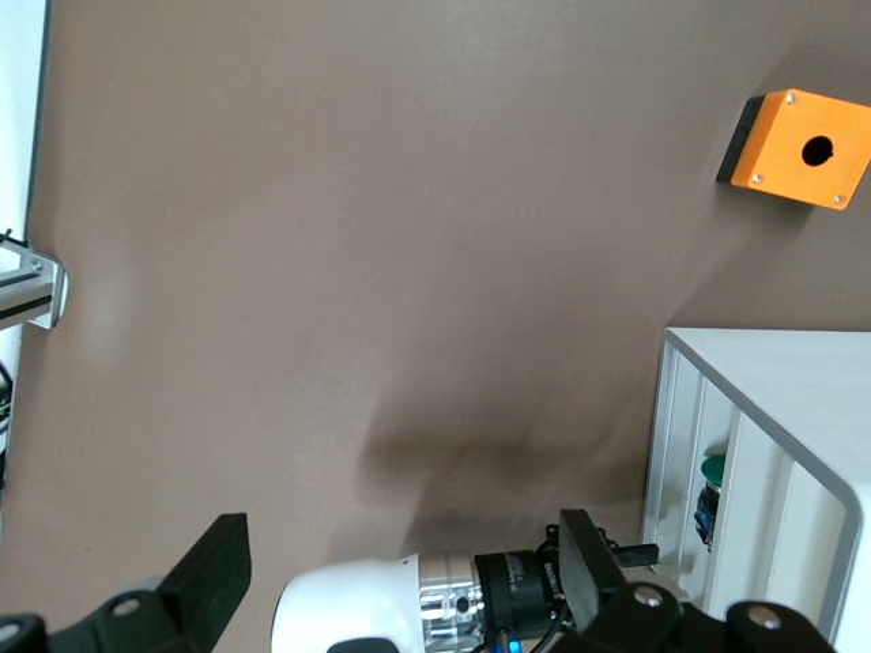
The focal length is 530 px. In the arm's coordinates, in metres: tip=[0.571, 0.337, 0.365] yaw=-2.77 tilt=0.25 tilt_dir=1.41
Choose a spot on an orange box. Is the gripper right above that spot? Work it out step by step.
Orange box: pixel (795, 146)
Spot straight below the gripper: (472, 267)
Error right in the picture ≈ 0.244 m
Error up in the picture ≈ 0.108 m
Picture right, in the arm's axes = (cos(yaw), sin(yaw)) = (cos(-2.77), sin(-2.77)) = (-0.932, -0.363)
Picture up, in the arm's axes = (-sin(yaw), cos(yaw)) = (0.363, -0.932)
Move = error right × picture right + error up × picture up = 0.244 × (-0.932, -0.363) + 0.108 × (0.363, -0.932) = (-0.188, -0.189) m
Goal = tip + move = (0.571, 0.337) + (-0.188, -0.189) = (0.383, 0.148) m
Length of the move = √((-0.188)² + (-0.189)²) = 0.267 m
Lined up (within 0.02 m)? 0.267 ≥ 0.02, so no
